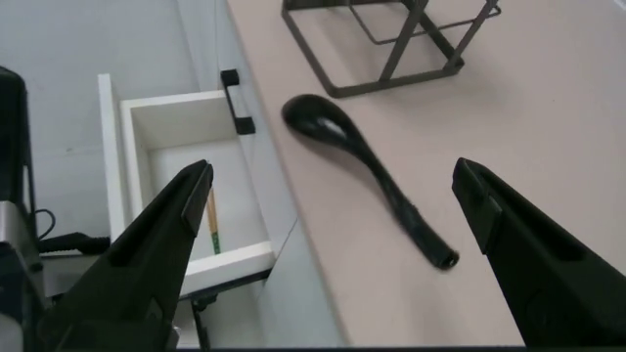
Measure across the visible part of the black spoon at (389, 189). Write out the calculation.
Actual span ≈ 15.5 cm
Edges: (294, 98), (458, 255)
Apparent span = √((458 - 294)² + (255 - 98)²) = 227 px
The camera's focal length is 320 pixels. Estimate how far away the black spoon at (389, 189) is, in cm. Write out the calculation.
Depth = focal length × actual span / apparent span = 320 × 15.5 / 227 = 21.9 cm
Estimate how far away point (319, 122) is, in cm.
22.8
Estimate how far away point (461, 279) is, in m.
0.201
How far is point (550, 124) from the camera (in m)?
0.285
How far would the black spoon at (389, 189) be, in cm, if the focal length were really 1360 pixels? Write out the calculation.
Depth = focal length × actual span / apparent span = 1360 × 15.5 / 227 = 92.9 cm
